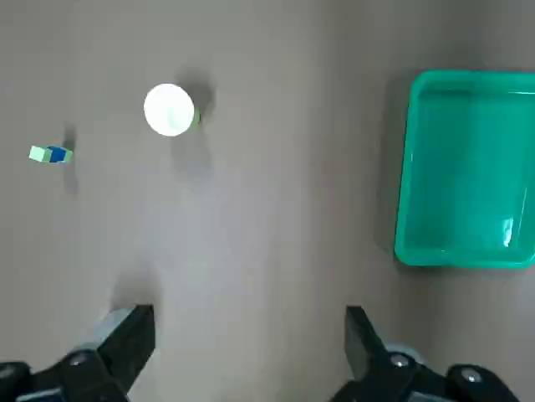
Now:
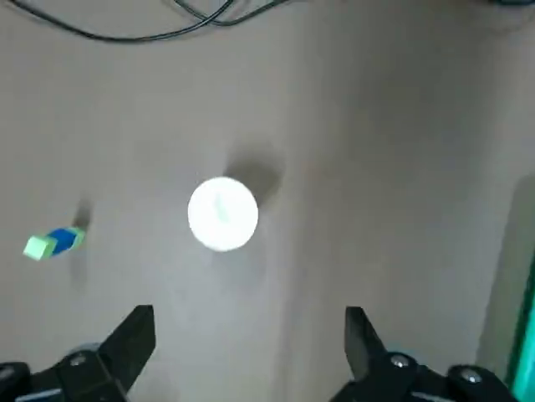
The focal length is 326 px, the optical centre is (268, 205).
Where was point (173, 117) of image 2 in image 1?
[129, 53]
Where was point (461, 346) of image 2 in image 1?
[362, 205]
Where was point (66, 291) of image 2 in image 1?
[63, 198]
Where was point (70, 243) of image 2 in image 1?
[62, 156]
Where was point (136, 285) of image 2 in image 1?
[117, 186]
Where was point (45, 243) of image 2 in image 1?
[43, 150]
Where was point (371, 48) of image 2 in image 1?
out of view
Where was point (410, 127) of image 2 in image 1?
[306, 43]
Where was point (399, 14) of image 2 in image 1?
out of view
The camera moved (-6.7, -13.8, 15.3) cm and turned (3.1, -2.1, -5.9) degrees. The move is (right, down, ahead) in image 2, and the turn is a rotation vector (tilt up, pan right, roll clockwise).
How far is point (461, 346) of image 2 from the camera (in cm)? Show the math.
Match in image 1: (362, 205)
Lens distortion: small
With the camera's turn undone = (362, 205) rotated by (-3.1, 2.1, 5.9) degrees = (374, 233)
Shift in y = 233 - 346 = -113 px
Pixels from centre = 233 - 205 = 28 px
Depth = (focal length * move down - pixels from centre * move ahead) / shift = (326 * (-13.8) - 28 * 15.3) / (-113) = (-4498.8 - 428.4) / (-113) = -4927.2 / (-113) = 43.6 cm
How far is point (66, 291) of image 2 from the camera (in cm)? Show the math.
Match in image 1: (63, 198)
Lens distortion: small
With the camera's turn undone = (63, 198) rotated by (-3.1, 2.1, 5.9) degrees = (80, 196)
Shift in y = 196 - 291 = -95 px
Pixels from centre = 196 - 205 = -9 px
Depth = (focal length * move down - pixels from centre * move ahead) / shift = (326 * (-13.8) - (-9) * 15.3) / (-95) = (-4498.8 - (-137.7)) / (-95) = -4361.1 / (-95) = 45.9 cm
